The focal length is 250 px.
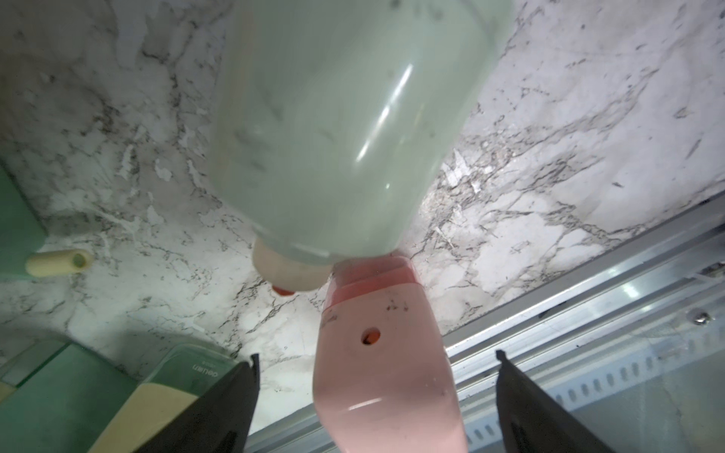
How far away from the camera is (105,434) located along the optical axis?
4.70 inches

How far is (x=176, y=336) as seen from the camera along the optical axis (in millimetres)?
168

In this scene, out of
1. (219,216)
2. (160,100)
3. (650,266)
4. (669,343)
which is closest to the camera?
(160,100)

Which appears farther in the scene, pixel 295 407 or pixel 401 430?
pixel 295 407

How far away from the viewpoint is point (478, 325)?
0.18 m

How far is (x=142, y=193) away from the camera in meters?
0.13

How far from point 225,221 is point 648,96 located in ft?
0.73

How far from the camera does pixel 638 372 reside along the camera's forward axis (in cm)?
20.5

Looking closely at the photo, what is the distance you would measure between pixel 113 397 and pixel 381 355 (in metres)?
0.20

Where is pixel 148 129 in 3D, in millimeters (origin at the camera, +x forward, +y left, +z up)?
(119, 104, 45)

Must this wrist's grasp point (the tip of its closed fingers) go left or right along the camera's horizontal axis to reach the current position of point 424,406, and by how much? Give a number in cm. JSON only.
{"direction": "right", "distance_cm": 1.7}

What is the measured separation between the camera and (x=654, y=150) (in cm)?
13.5

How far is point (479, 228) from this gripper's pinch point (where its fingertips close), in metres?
0.10

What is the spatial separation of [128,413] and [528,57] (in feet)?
0.83

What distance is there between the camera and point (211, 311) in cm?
16.1

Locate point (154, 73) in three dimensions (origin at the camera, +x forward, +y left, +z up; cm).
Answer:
(11.0, 9.4, 6.5)

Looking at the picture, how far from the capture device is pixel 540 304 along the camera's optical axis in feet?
0.56

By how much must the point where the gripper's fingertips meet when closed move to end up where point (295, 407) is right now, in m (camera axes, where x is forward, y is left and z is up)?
(0.106, 0.060, -0.081)

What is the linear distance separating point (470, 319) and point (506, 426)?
0.09 metres

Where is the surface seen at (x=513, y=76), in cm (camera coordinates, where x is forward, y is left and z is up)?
(11.8, -6.6, 6.8)

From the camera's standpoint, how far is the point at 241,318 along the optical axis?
0.541ft

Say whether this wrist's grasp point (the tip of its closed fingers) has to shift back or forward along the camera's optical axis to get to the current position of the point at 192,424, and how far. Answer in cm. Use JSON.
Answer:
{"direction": "back", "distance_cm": 3.0}

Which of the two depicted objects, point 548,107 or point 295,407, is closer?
point 548,107

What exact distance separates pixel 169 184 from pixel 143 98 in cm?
3.7

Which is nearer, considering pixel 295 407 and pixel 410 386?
pixel 410 386

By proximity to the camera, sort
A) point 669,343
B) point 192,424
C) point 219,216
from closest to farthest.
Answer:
point 192,424, point 219,216, point 669,343

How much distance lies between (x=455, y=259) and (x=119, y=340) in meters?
0.22
